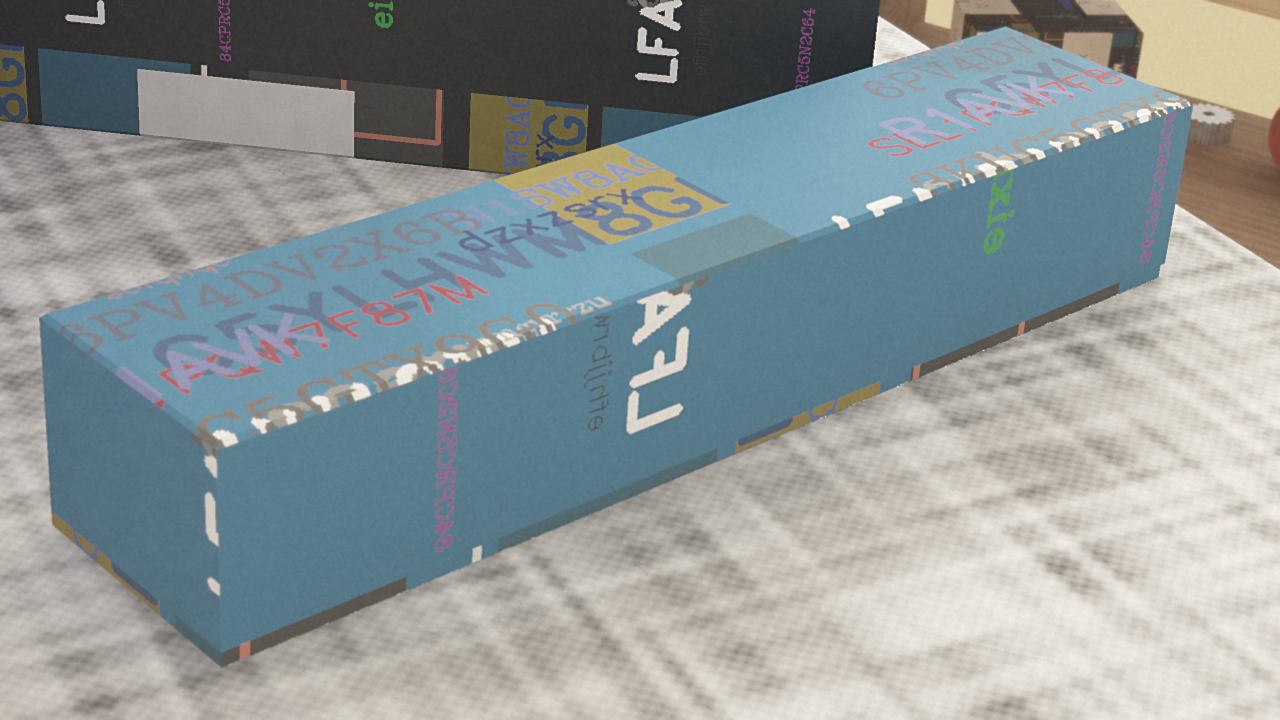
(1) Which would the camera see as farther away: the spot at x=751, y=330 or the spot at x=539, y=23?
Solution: The spot at x=539, y=23 is the farther one.
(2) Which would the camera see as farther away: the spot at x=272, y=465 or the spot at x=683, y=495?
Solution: The spot at x=683, y=495 is the farther one.
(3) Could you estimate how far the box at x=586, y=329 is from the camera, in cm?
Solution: The camera is 35.9 centimeters from the box at x=586, y=329.
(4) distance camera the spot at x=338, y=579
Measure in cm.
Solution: 34.4 centimeters from the camera.
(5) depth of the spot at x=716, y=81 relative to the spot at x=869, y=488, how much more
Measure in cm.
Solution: 8.1 centimeters.
